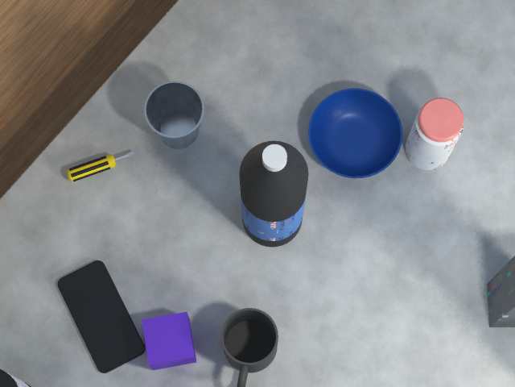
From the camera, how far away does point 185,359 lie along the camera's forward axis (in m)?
1.633

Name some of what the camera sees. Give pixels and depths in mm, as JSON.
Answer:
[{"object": "phone", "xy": [101, 317], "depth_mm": 1696}, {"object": "screwdriver", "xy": [95, 166], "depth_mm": 1740}]

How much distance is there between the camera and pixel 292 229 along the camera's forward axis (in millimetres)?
1663

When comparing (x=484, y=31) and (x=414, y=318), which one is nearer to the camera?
(x=414, y=318)

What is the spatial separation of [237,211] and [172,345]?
23.0cm

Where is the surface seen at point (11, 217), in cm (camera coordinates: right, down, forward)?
(-35.9, 3.5, 174.2)

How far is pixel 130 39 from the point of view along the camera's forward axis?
202.7 cm

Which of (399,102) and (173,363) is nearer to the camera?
(173,363)

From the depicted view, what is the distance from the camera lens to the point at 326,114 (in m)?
1.761

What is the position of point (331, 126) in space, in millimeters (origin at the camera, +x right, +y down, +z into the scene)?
(110, -98, 1771)

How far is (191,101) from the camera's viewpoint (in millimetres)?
1728

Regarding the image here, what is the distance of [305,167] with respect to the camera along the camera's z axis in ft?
4.959

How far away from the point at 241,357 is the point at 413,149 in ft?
1.260

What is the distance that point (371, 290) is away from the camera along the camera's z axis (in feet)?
5.621

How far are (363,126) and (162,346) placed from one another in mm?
444

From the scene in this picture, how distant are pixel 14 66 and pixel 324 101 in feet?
1.475

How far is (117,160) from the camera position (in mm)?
1752
